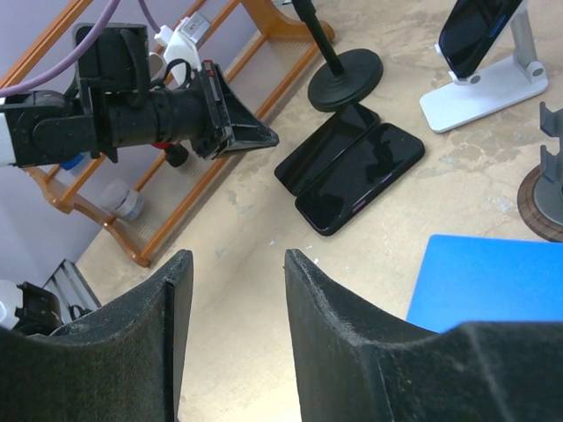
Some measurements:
Coming at the black glossy smartphone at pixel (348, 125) from the side opposite the gripper: is that from the right or left in the image?
(1) left (2) right
-> (2) right
If a rail moved the gripper sideways until it reached the black glossy smartphone, would it carry the gripper left or right in the camera image?
(1) left (2) right
-> (2) right
